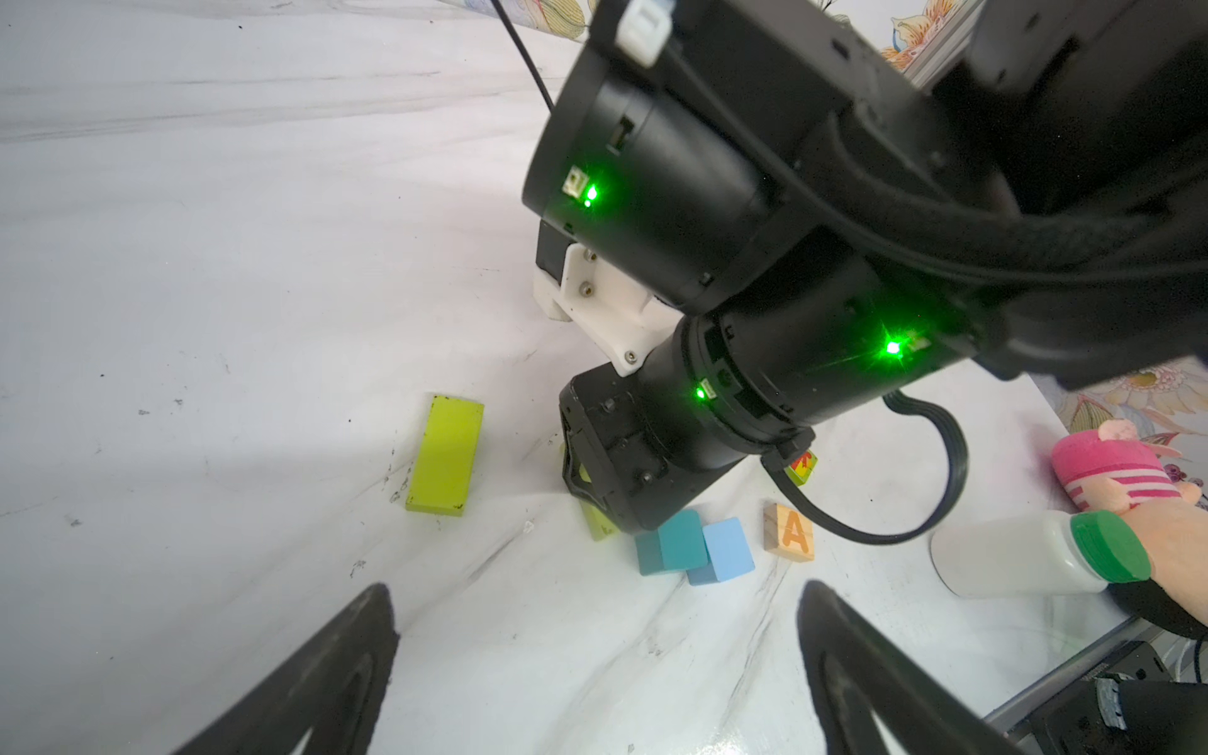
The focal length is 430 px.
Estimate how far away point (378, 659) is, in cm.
8.9
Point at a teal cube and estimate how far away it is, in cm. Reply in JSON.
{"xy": [673, 548], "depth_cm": 24.2}
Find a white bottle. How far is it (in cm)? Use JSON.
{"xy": [1051, 552], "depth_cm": 28.2}
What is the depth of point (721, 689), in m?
0.246
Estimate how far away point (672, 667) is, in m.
0.242
